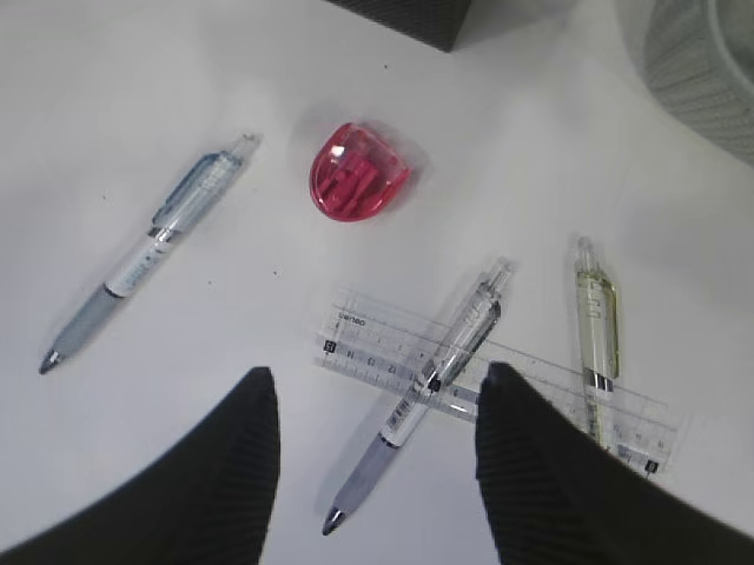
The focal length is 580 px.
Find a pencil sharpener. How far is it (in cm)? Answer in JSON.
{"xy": [359, 173], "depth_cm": 24.9}
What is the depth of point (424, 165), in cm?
26.0
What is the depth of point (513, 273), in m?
0.260
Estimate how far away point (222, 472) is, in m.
0.082
